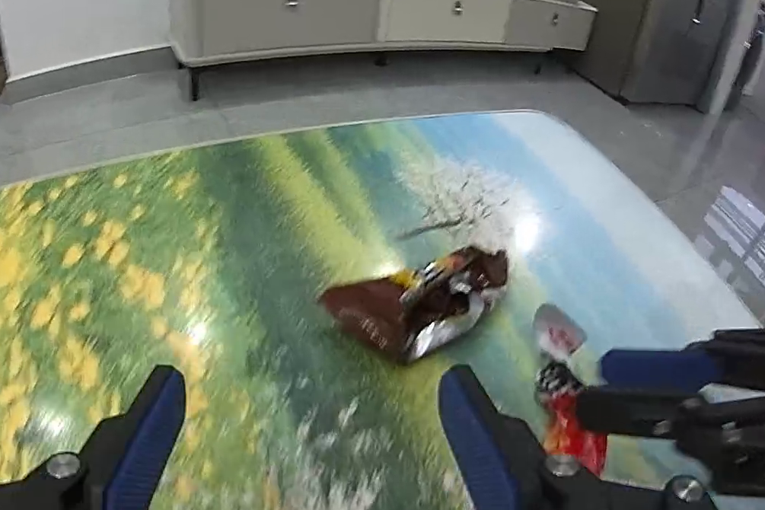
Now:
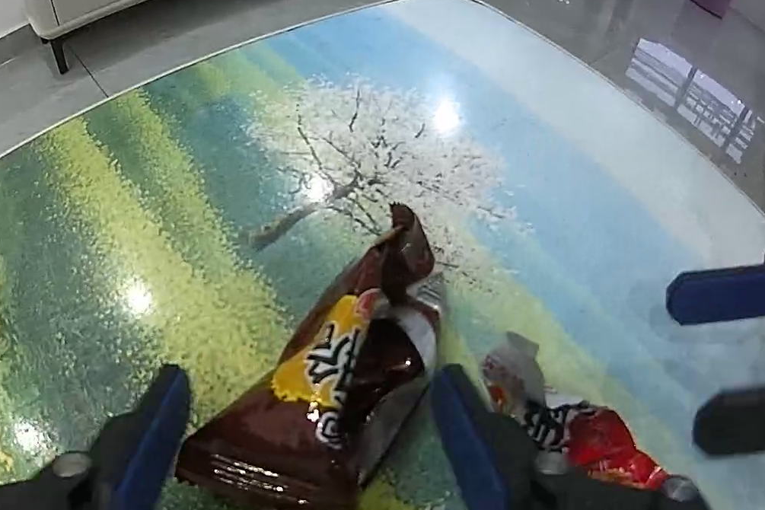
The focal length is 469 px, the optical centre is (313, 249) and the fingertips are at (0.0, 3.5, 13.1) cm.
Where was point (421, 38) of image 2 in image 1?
[523, 148]
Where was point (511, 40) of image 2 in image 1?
[598, 170]
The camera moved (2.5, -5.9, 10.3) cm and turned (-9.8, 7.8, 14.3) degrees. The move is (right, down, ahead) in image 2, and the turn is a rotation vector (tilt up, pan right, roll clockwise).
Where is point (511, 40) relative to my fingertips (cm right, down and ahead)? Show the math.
In image 1: (598, 170)
Lens distortion: too large to triangulate
Depth by eye ≈ 26.9 cm
Right of the camera ≈ 13.1 cm
Down from the camera ≈ -13.9 cm
Offset = (right, down, depth) - fingertips = (13.1, -13.9, 26.9) - (0.0, 3.5, 13.1) = (13.1, -17.4, 13.8) cm
Would closing now pinch that exact spot? no
